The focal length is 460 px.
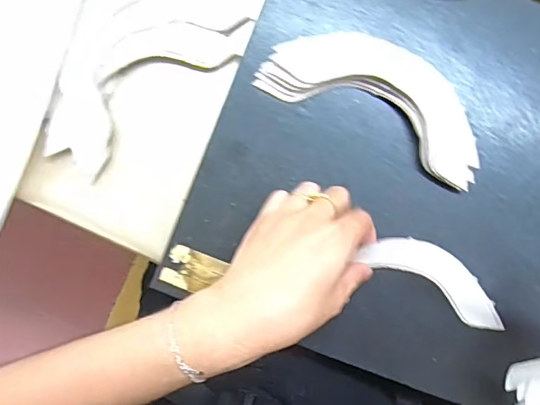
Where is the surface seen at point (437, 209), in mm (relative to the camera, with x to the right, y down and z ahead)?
(127, 6, 338)

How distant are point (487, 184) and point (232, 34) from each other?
0.23 m

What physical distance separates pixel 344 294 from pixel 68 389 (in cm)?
17.5

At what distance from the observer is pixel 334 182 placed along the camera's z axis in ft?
1.14

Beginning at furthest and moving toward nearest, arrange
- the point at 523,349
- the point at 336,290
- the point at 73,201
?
the point at 73,201
the point at 523,349
the point at 336,290

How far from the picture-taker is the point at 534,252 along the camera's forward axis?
33.4 centimetres

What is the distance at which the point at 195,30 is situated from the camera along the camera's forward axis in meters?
0.37

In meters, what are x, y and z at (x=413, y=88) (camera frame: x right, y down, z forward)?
(0.102, -0.081, 0.326)

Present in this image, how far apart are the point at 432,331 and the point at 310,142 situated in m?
0.17

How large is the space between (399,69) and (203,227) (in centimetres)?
18.4

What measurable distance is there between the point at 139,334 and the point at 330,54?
0.23m

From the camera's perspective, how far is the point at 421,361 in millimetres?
340

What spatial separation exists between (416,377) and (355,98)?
21.8cm

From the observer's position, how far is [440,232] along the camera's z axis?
1.112 ft

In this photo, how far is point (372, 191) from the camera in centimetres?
34.5

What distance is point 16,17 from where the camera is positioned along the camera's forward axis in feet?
1.61

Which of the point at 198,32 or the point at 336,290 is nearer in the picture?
the point at 336,290

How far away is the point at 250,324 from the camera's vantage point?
25.7 cm

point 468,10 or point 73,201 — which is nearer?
point 468,10

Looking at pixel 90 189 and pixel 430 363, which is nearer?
pixel 430 363

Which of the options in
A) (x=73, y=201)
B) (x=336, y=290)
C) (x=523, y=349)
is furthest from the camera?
(x=73, y=201)

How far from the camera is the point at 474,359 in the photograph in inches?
13.21

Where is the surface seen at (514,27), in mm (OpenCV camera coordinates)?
(183, -130, 338)
